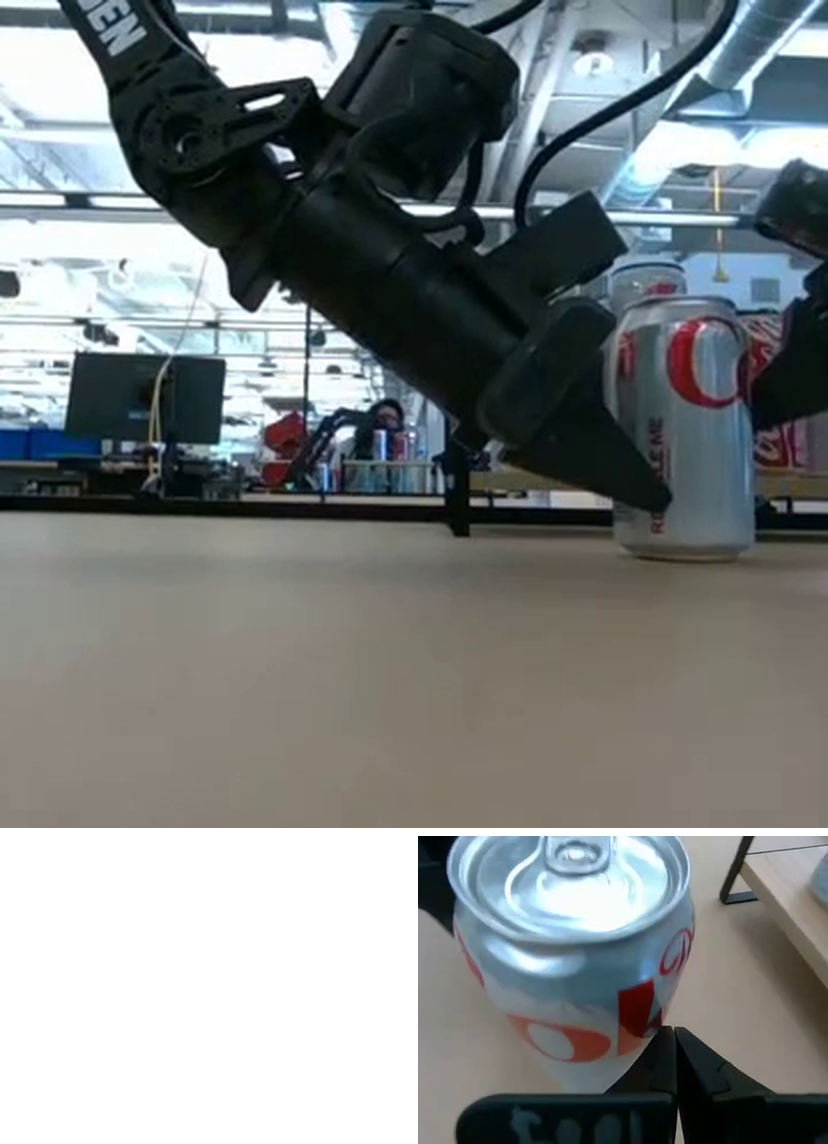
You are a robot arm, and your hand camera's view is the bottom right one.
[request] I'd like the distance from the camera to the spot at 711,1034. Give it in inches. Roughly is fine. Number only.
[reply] 7
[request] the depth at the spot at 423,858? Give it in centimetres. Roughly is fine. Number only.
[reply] 10
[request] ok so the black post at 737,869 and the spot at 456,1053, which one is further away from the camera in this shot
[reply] black post at 737,869
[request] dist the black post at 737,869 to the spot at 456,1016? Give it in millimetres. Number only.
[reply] 230
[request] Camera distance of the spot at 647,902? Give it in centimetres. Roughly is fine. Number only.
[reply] 8
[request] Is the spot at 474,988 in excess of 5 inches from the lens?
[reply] Yep.
